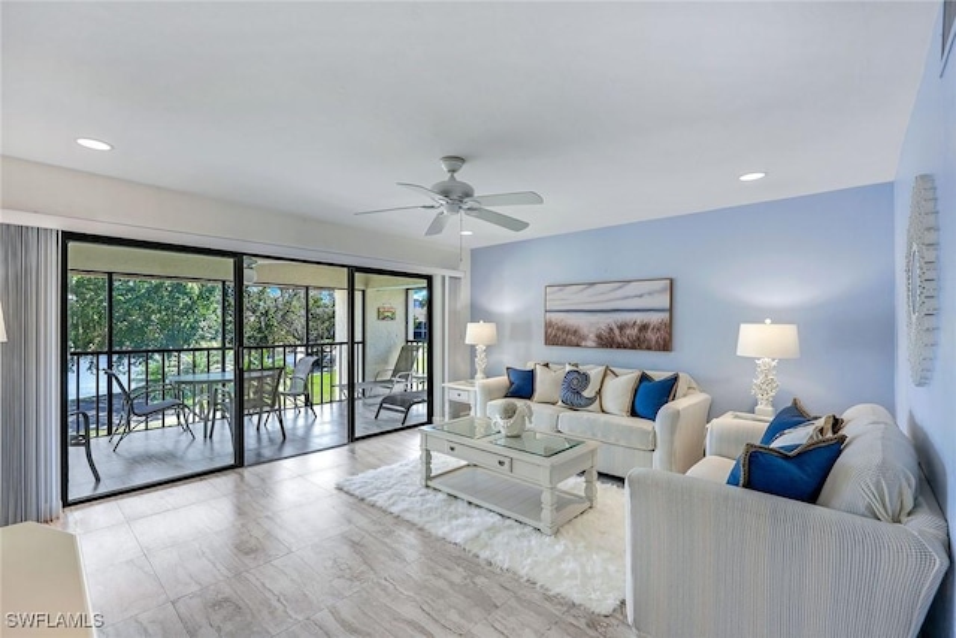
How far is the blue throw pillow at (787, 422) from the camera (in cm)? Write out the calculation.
Endpoints: (760, 444), (804, 406)
Real size ≈ 32.0 cm
Size in the image = √((804 − 760)² + (444 − 406)²) = 58 px
Focal length ≈ 440 px
Depth = focal length × real size / size in the image = 440 × 32.0 / 58 = 242.8 cm
